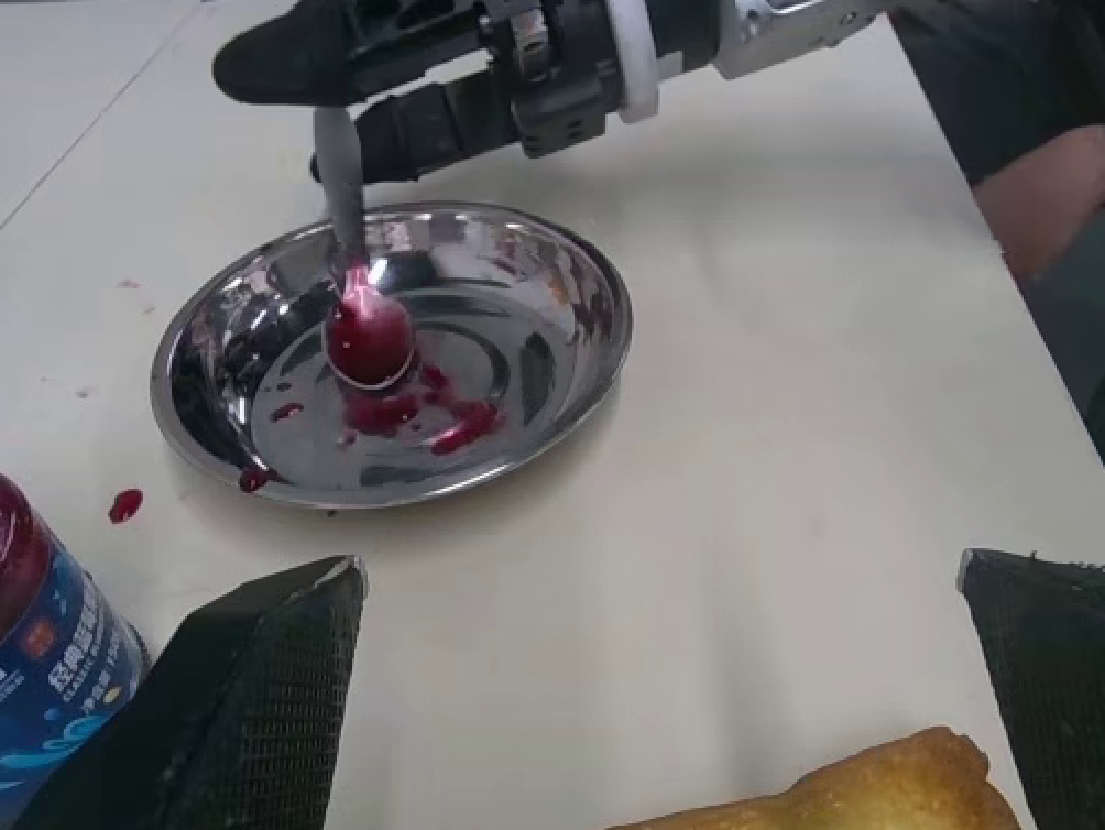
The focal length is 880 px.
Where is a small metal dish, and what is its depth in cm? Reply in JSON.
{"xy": [518, 307], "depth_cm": 28.8}
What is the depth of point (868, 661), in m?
0.201
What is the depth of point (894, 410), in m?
0.256
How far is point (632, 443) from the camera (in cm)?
25.4
